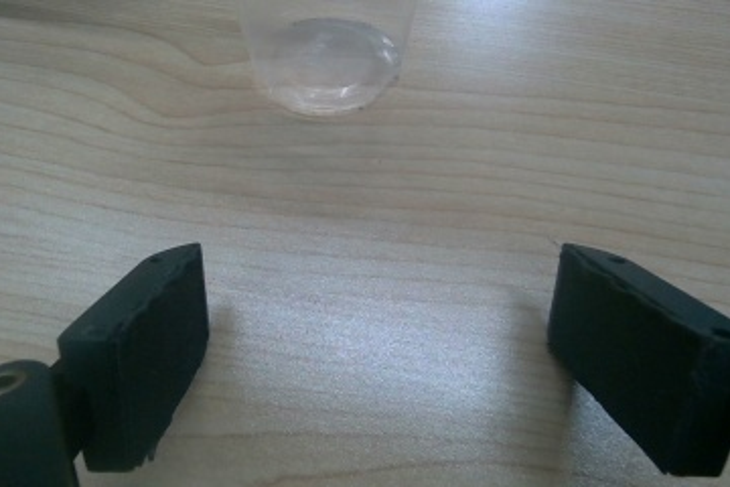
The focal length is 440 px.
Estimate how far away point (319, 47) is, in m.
0.15
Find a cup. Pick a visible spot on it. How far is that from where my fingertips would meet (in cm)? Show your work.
Where the fingertips would meet: at (374, 276), depth ≈ 11.2 cm
Cup: at (327, 45), depth ≈ 15.1 cm
Ahead = object depth - fingertip depth = 15.1 - 11.2 = 3.9 cm
Right of the fingertips ≈ -1.3 cm
Down from the fingertips ≈ -7.7 cm
Total distance = √(ahead² + right² + down²) = √(3.9² + (-1.3)² + (-7.7)²) = 8.7 cm
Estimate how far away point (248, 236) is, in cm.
11.7
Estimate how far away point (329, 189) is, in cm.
12.4
